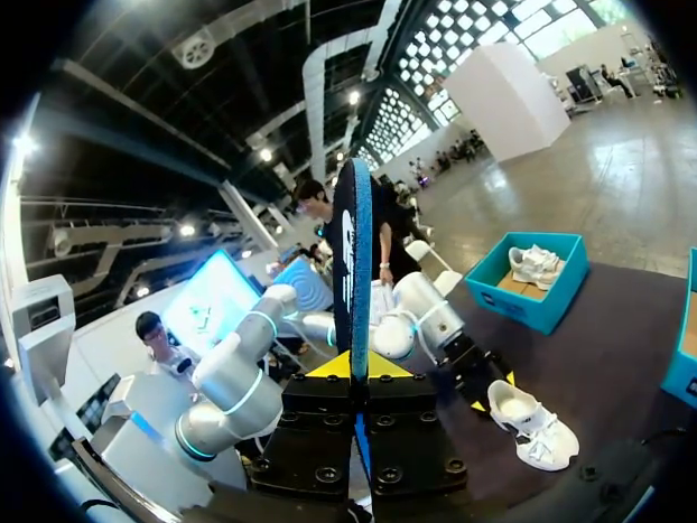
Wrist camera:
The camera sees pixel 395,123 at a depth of 7.03 m.
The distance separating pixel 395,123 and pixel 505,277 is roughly 7.92 m.
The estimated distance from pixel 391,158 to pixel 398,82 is 2.81 m.
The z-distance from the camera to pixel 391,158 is 7.31 m.
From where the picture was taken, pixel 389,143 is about 7.47 m away.
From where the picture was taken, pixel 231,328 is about 1.95 m away.
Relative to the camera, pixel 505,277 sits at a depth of 0.81 m.
